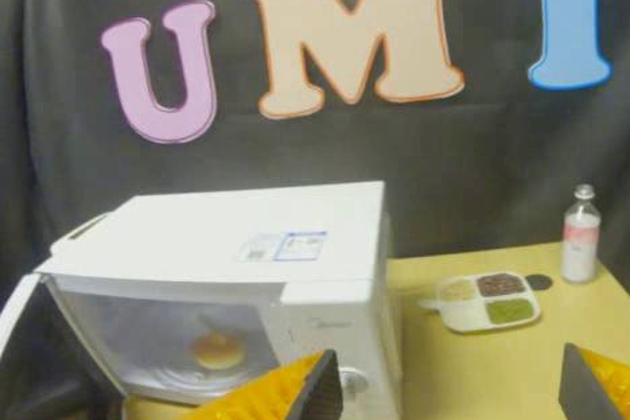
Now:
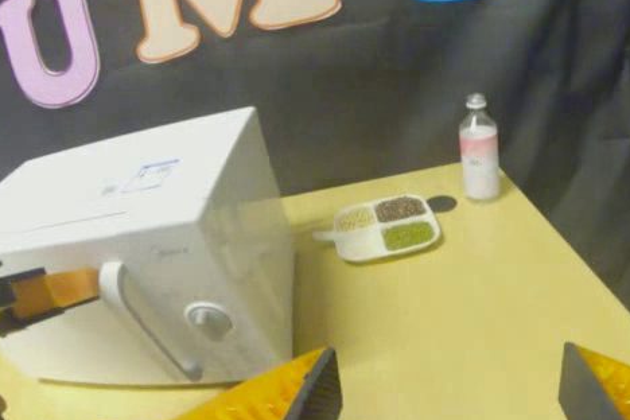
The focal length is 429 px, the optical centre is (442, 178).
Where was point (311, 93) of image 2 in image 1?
[427, 165]
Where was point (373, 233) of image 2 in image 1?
[477, 306]
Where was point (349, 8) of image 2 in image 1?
[470, 89]
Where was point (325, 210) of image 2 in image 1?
[427, 278]
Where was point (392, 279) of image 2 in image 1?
[493, 350]
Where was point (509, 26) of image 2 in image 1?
[615, 116]
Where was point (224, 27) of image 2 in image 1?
[349, 94]
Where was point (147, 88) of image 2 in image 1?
[263, 139]
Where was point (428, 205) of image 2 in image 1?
[527, 283]
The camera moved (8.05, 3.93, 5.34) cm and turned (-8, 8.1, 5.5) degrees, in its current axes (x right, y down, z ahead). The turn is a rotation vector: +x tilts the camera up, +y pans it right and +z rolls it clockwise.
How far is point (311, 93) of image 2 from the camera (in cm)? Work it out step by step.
Match in image 1: (427, 165)
Lens distortion: too large to triangulate
Estimated depth ≈ 70.0 cm
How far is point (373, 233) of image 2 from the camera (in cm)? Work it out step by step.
Match in image 1: (477, 306)
Lens distortion: too large to triangulate
Estimated depth ≈ 61.9 cm
